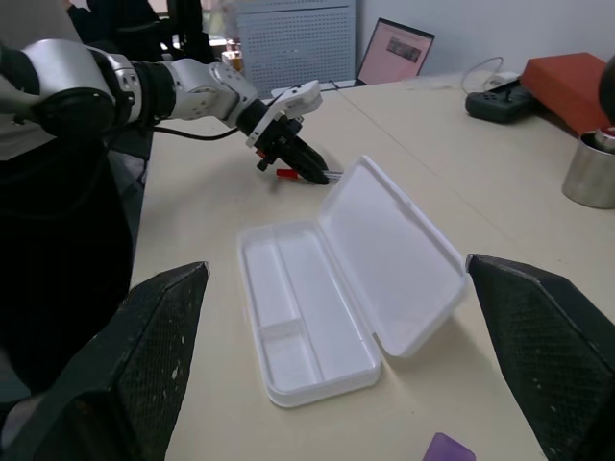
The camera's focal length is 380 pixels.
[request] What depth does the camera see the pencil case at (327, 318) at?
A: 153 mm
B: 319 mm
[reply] B: 319 mm
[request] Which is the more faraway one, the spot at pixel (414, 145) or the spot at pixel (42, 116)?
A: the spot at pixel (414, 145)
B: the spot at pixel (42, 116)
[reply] A: the spot at pixel (414, 145)
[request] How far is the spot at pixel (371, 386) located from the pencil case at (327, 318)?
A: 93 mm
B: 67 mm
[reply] B: 67 mm
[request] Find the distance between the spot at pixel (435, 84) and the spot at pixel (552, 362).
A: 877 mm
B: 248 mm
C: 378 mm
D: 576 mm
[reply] A: 877 mm
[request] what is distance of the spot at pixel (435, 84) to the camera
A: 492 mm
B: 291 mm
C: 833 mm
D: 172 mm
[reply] C: 833 mm
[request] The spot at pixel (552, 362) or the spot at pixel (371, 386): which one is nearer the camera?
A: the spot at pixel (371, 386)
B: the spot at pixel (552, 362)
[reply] B: the spot at pixel (552, 362)
